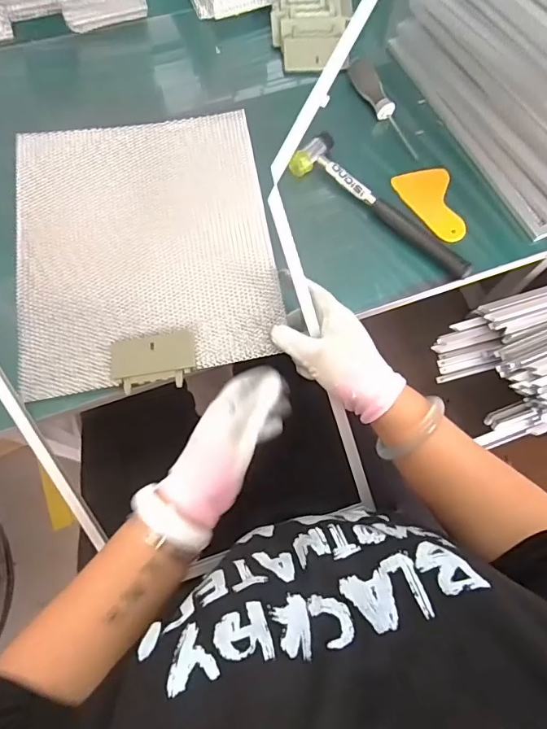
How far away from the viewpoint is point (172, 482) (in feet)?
1.26

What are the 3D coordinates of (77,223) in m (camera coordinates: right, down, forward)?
(-0.228, -0.164, 0.554)

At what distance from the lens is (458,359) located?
72.5cm

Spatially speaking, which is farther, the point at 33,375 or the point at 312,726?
the point at 33,375

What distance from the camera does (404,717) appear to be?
23.1cm

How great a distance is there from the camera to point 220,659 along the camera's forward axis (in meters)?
0.26

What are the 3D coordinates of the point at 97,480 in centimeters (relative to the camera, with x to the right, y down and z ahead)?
(-23.2, 15.3, 62.7)

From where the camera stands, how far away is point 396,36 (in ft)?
2.05

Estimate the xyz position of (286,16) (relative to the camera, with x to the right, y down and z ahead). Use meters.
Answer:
(0.016, -0.452, 0.619)

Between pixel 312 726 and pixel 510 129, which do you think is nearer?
pixel 312 726

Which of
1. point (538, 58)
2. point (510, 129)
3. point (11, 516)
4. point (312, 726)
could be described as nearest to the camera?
point (312, 726)

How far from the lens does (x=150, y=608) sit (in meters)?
0.37

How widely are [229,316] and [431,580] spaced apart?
30.5 cm

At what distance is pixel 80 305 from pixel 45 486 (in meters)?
0.74

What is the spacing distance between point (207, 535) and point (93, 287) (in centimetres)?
29.5

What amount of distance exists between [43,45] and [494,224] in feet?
2.13

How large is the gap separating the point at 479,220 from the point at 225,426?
481mm

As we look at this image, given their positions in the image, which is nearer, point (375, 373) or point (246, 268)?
point (375, 373)

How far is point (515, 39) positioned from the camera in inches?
18.83

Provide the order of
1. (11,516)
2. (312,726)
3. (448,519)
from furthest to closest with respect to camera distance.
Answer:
(11,516), (448,519), (312,726)

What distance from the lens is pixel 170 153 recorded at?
1.921ft

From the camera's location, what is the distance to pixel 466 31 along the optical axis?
0.52 metres

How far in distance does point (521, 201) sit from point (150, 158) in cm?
45.2
